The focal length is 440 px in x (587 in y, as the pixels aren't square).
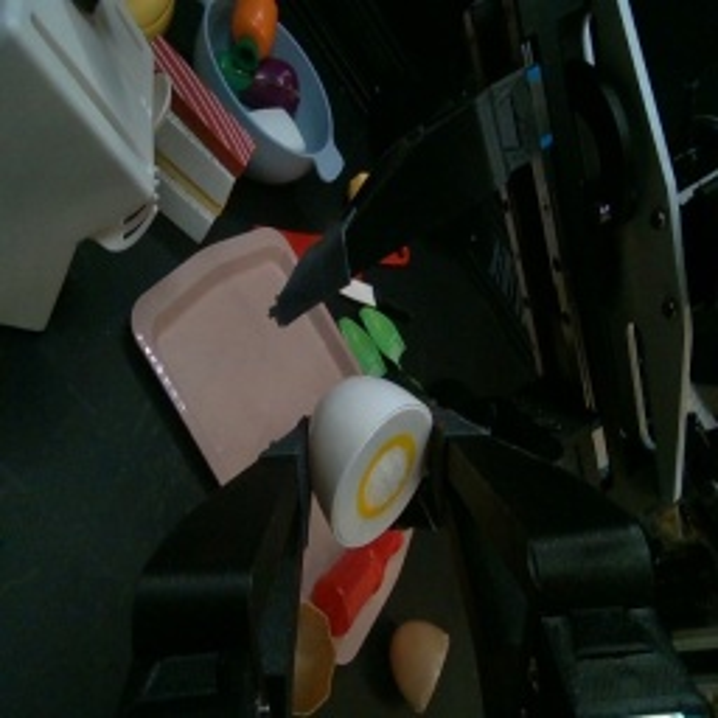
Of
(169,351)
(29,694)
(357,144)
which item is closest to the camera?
(29,694)

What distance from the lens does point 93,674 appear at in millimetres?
187

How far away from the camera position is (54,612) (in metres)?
0.18

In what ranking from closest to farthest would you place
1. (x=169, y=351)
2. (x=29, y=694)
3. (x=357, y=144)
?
(x=29, y=694), (x=169, y=351), (x=357, y=144)

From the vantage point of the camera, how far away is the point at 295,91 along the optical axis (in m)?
0.36

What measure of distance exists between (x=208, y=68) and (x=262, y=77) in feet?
0.17

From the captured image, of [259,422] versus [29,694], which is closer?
[29,694]

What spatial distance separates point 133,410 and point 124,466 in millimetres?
23

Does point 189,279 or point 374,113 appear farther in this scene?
point 374,113

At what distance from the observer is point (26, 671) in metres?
0.17

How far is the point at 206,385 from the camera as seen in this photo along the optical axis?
263mm

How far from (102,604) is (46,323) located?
0.334 ft

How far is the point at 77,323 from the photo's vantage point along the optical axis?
0.22 metres

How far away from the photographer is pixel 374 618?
0.929 feet

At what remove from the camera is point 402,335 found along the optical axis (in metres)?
0.43

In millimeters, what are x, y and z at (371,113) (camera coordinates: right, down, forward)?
(13, -220, 516)

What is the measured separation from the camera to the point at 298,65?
0.38m

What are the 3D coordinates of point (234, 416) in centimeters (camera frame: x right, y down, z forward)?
(-7.7, 2.5, 26.9)

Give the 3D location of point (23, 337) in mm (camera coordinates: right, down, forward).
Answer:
(-160, -9, 207)

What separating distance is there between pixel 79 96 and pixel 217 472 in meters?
0.14

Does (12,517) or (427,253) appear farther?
(427,253)

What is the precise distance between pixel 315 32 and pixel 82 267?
36.4cm

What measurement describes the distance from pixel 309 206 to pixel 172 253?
0.14 metres
